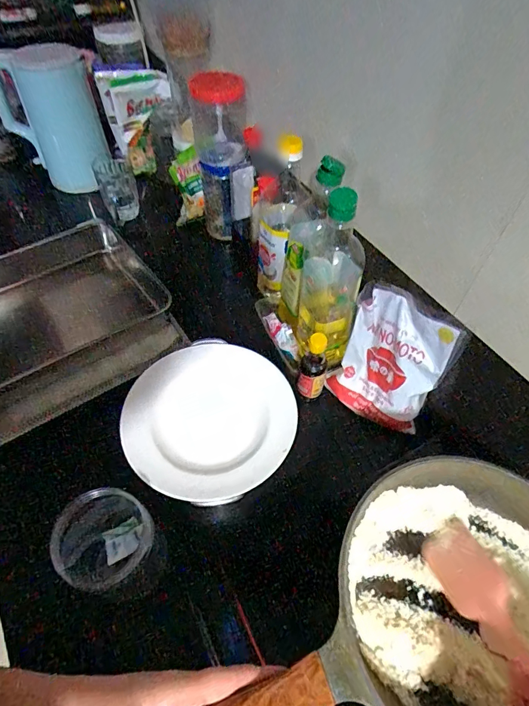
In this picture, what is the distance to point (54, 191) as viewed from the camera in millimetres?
1070

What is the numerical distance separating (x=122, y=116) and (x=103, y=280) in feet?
1.606

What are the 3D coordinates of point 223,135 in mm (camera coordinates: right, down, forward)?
(-77, -402, 763)

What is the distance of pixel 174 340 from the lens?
0.709m

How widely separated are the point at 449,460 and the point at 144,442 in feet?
1.117

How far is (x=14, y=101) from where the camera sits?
1033 mm

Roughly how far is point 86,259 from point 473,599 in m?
0.814

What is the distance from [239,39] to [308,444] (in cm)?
77.7

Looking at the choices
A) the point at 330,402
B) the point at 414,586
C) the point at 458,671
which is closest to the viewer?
the point at 458,671

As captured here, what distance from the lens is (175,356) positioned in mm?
579

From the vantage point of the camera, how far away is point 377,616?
0.369 m

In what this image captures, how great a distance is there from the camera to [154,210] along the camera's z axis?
3.052 ft

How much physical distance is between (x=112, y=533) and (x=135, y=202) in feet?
2.289

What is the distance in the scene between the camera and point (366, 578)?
39.4cm

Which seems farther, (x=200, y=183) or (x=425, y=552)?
(x=200, y=183)

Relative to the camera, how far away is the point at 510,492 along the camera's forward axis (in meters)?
0.416

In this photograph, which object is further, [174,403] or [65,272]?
[65,272]

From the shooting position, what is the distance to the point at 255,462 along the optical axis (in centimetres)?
48.7

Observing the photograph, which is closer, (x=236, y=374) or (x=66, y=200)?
(x=236, y=374)

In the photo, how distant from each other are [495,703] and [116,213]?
100.4 centimetres

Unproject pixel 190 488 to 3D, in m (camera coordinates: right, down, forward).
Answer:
(-0.085, 0.154, 0.470)

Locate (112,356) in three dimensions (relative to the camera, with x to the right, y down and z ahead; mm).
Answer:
(-239, 5, 648)

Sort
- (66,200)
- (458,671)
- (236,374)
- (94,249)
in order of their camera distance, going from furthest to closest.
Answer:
1. (66,200)
2. (94,249)
3. (236,374)
4. (458,671)
